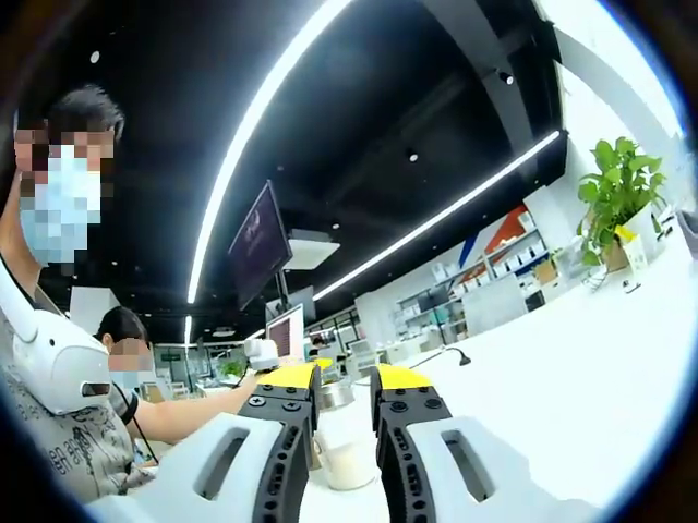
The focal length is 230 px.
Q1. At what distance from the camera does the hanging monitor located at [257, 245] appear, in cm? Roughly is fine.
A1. 94 cm

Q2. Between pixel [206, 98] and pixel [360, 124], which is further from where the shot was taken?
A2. Pixel [360, 124]

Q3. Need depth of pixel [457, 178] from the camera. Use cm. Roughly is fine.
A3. 336 cm

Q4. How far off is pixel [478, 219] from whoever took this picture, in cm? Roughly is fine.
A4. 463 cm

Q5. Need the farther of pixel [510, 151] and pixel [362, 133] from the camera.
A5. Pixel [510, 151]

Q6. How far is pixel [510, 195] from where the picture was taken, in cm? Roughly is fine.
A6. 401 cm

